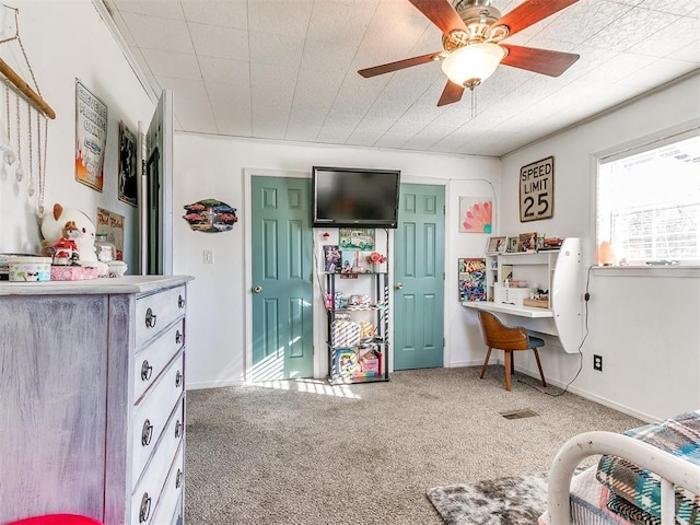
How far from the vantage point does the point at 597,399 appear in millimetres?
2898

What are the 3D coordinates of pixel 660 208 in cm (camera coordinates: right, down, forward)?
(220, -38, 250)

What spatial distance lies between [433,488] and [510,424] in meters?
1.02

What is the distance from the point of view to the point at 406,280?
381cm

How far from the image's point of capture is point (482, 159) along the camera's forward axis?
403cm

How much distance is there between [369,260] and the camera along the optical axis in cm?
367

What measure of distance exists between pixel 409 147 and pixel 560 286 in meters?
1.97

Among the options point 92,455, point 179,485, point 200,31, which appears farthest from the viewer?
point 200,31

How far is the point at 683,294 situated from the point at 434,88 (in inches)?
84.3

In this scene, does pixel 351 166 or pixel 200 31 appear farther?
pixel 351 166

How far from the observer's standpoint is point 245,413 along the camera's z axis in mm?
2711

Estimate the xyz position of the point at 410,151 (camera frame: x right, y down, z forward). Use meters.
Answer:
(0.66, -1.21, 3.83)

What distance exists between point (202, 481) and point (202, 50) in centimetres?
237

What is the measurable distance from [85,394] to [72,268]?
434mm

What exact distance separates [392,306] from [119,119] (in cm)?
280

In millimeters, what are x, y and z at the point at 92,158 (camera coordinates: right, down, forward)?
(-1193, -484, 1631)

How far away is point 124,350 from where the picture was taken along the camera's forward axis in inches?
30.3

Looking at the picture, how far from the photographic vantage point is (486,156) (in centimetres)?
404

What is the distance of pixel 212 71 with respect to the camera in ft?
7.30

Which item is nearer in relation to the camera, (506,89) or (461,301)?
(506,89)

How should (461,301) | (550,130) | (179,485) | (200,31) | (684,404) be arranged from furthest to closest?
(461,301) > (550,130) > (684,404) > (200,31) > (179,485)

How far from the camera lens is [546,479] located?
184 cm

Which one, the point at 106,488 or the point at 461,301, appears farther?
the point at 461,301
